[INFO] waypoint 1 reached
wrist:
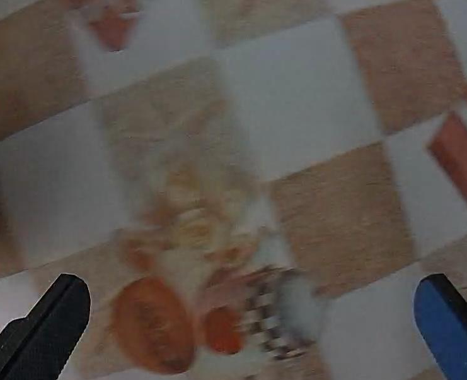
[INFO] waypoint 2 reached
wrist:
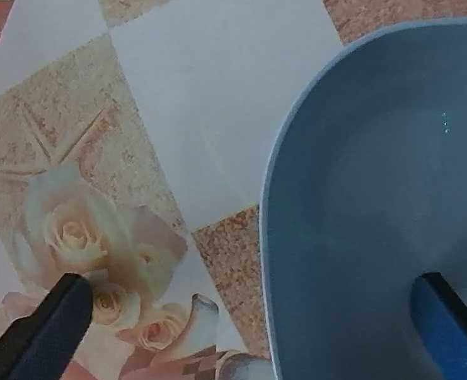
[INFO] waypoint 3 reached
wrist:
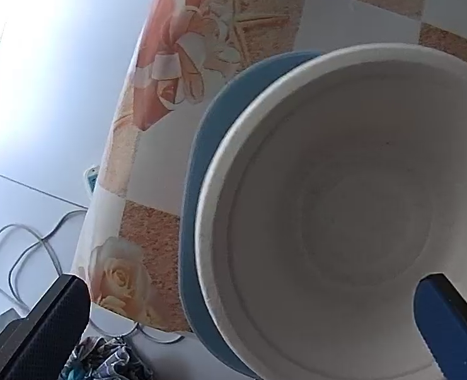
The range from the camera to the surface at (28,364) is 7.3 cm.
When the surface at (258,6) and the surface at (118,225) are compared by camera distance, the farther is the surface at (118,225).
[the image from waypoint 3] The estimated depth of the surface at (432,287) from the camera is 9.5 cm.
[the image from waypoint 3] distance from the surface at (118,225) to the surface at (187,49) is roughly 12.0 cm
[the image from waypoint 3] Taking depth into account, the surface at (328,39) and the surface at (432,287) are 14.8 cm apart.
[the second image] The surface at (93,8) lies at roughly 10.7 cm from the camera.
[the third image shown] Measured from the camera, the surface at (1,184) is 94.3 cm away.
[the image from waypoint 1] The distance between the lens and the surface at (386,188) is 22.3 cm.
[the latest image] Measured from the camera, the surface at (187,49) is 22.1 cm away.
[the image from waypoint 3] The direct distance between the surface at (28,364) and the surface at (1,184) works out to 105.4 cm.
